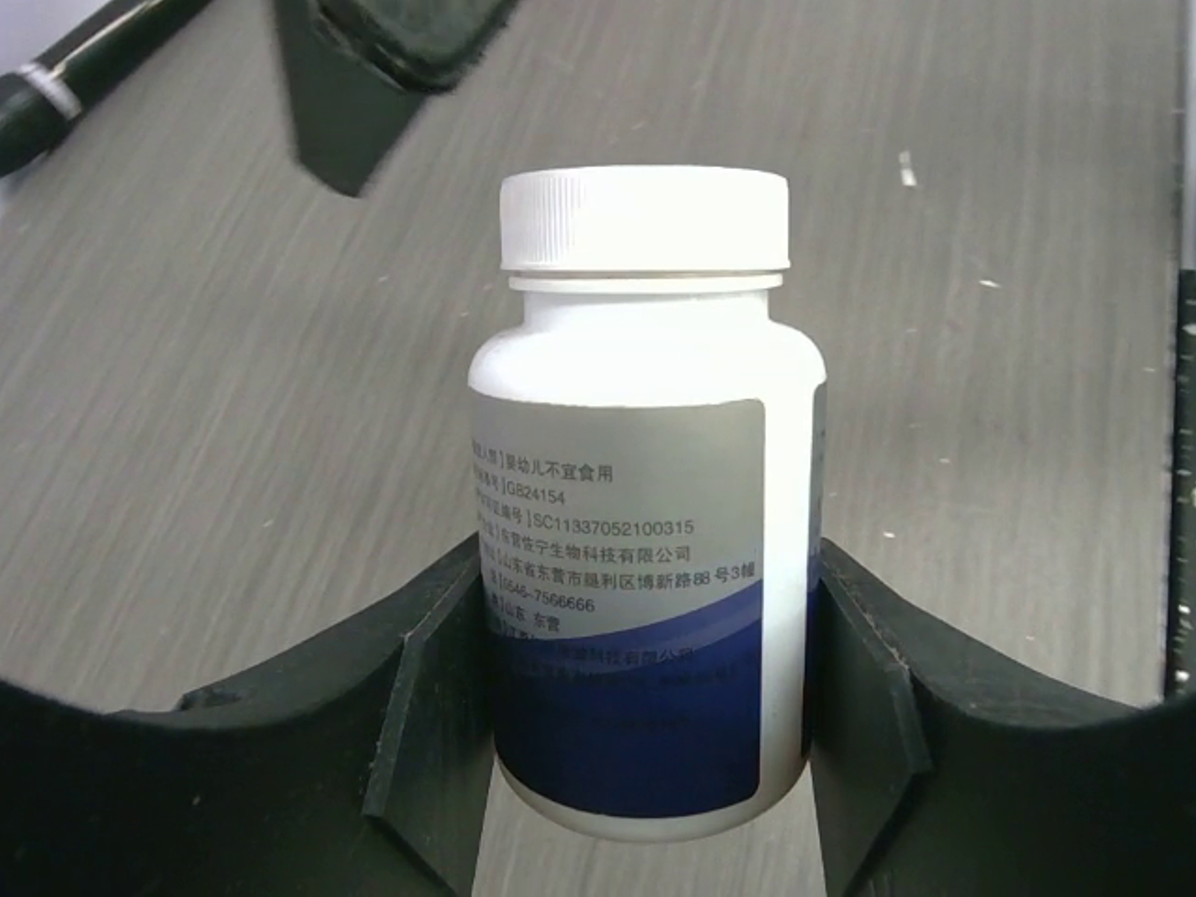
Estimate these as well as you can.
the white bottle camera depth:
9.6 centimeters
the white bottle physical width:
4.6 centimeters
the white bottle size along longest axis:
8.5 centimeters
